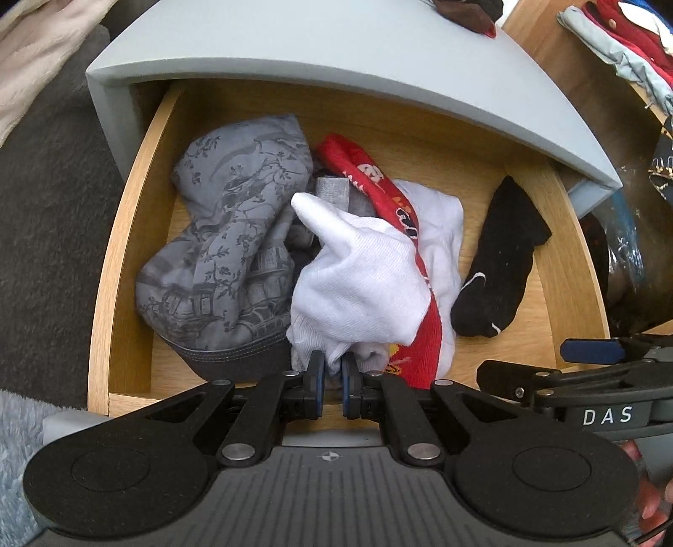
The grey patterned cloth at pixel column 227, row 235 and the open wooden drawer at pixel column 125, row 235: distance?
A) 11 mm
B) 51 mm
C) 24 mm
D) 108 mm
B
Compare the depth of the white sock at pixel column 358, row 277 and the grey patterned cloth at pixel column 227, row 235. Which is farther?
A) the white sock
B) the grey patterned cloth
B
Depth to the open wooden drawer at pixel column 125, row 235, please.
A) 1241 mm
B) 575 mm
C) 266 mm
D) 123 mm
D
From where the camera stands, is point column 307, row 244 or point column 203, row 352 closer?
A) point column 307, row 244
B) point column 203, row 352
B
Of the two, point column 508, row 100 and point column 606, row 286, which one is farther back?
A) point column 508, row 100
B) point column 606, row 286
B
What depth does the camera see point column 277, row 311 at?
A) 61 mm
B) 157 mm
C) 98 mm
B
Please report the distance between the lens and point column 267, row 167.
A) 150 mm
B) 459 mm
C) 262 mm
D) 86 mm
A
